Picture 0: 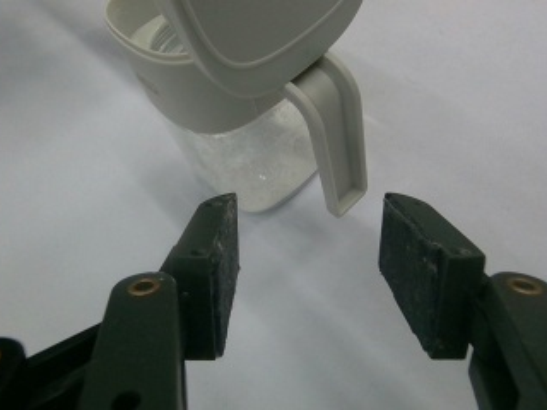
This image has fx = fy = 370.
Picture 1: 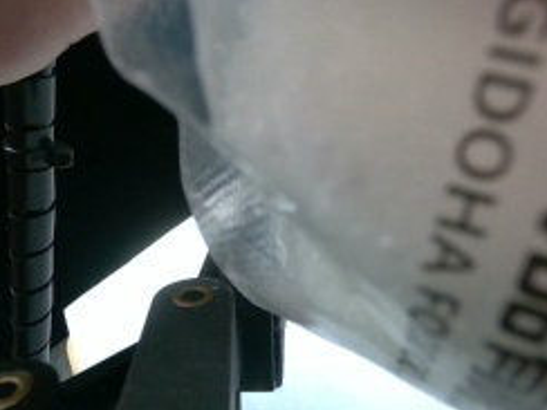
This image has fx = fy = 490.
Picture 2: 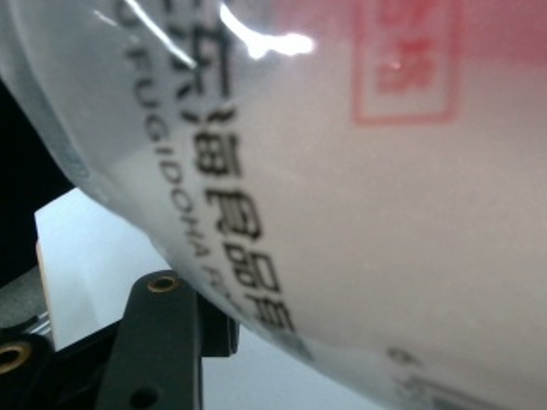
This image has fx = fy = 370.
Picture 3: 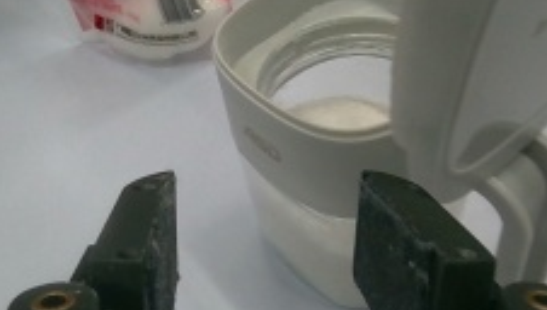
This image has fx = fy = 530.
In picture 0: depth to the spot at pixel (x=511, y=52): 23.1 cm.
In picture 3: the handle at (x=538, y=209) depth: 14.1 cm.
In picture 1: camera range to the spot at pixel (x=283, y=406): 26.3 cm.
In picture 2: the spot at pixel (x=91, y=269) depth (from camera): 27.3 cm.
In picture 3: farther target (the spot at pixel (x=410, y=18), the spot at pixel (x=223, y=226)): The spot at pixel (x=223, y=226).
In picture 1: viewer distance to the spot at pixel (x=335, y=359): 26.9 cm.
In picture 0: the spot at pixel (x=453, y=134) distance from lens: 20.6 cm.
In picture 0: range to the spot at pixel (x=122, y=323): 6.1 cm.
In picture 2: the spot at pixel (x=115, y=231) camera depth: 29.3 cm.
